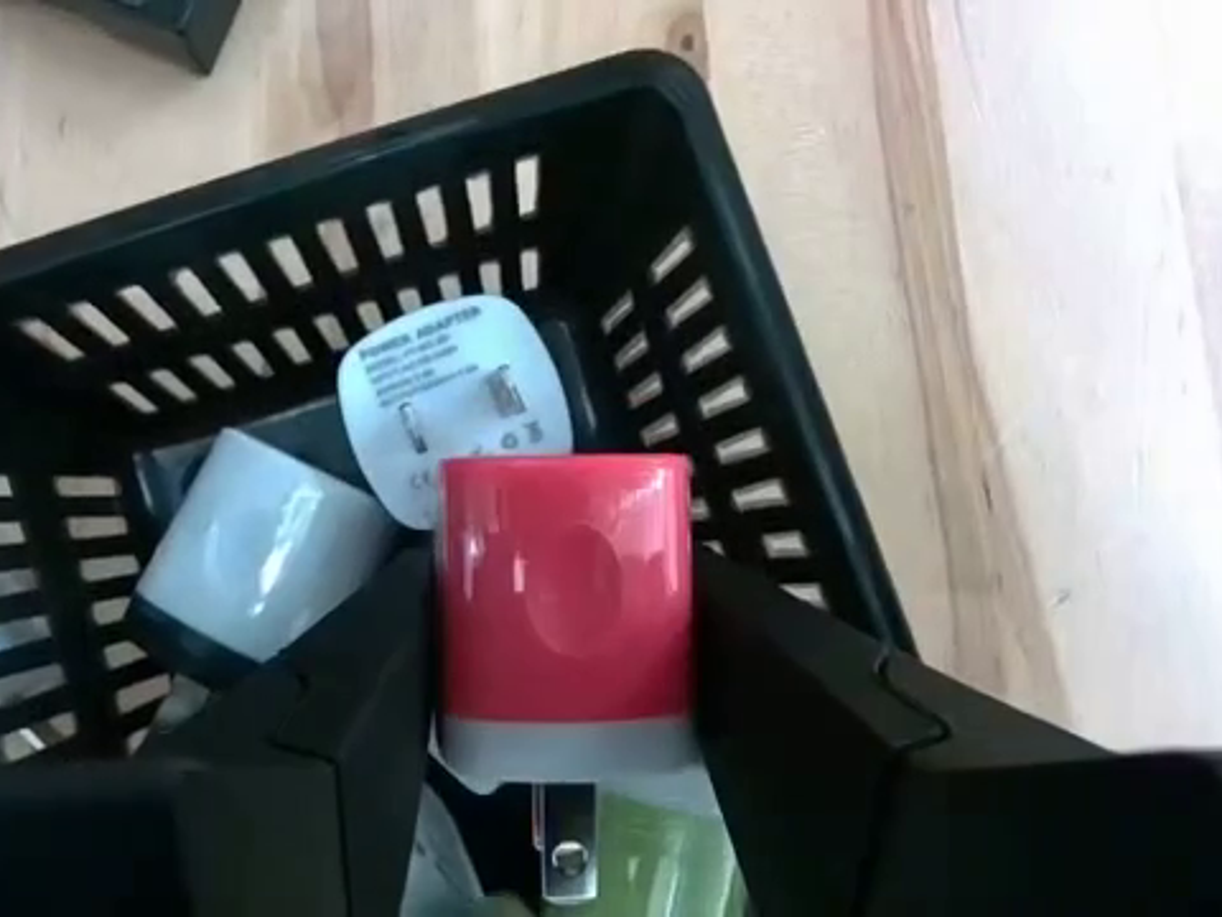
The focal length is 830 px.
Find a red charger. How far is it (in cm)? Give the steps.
Location: (566, 612)
Edge pixels: (562, 457), (568, 783)
Size in pixels = sqrt((568 - 562)^2 + (783 - 457)^2) = 326 px
Physical size ≈ 3.4 cm
Distance from the camera = focal length * physical size / size in pixels = 830 * 3.4 / 326 = 8.7 cm
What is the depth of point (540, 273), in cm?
13.9
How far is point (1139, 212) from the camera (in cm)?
15.6
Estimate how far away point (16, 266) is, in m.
0.10
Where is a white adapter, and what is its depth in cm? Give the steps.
Location: (456, 403)
Edge pixels: (355, 457), (548, 349)
Size in pixels = sqrt((548 - 355)^2 + (457 - 349)^2) = 221 px
Physical size ≈ 3.0 cm
Distance from the camera = focal length * physical size / size in pixels = 830 * 3.0 / 221 = 11.3 cm
